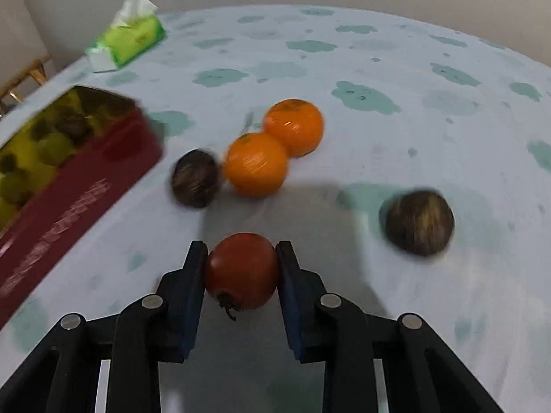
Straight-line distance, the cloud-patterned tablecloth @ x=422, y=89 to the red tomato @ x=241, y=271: 246 mm.
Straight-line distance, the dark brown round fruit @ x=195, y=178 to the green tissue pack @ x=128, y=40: 387 mm.
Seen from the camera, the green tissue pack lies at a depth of 410 mm.
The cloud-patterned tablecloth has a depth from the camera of 218 mm.
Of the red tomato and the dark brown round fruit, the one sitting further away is the dark brown round fruit.
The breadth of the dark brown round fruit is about 32 mm.
